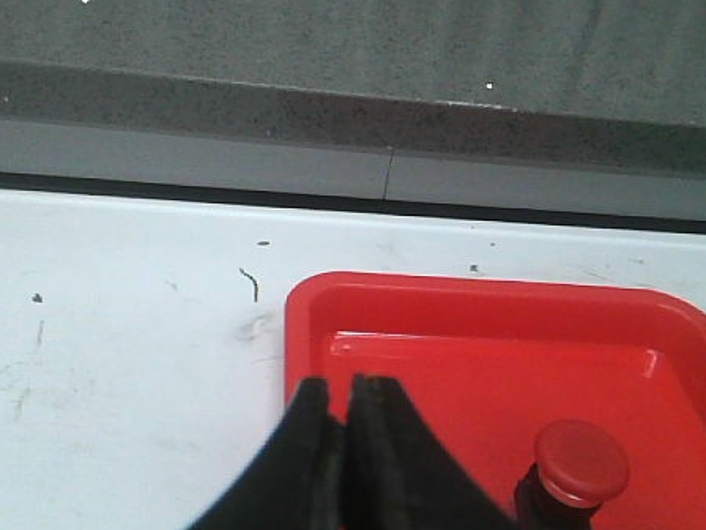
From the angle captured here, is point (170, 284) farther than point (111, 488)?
Yes

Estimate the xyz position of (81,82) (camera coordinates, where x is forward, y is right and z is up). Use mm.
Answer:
(499, -175, 117)

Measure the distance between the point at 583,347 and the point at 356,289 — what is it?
0.150m

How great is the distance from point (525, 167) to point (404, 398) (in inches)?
18.91

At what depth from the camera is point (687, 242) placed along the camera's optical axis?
60.5 cm

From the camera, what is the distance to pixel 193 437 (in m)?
0.394

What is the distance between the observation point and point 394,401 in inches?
4.41

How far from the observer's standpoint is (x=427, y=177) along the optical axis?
1.869ft

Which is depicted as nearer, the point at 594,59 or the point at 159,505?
the point at 159,505

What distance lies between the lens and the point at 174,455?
1.260 feet

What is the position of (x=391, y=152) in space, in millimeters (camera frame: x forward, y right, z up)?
(550, 28, 80)

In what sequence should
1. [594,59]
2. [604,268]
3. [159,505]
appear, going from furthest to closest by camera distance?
[594,59], [604,268], [159,505]

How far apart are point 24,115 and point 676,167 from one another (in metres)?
0.459

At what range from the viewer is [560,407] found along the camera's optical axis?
44.2cm

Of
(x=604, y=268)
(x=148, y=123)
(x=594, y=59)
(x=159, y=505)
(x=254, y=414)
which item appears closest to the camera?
(x=159, y=505)

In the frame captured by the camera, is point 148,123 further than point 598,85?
No

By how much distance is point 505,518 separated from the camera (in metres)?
0.081

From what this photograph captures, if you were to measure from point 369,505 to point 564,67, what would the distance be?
1.838 ft

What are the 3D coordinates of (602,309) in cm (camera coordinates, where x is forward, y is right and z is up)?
(48.1, 15.5, -2.8)

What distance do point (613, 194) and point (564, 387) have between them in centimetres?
19.9

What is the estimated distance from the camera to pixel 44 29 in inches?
20.90

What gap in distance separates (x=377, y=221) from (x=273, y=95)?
123 mm

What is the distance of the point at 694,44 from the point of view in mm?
678
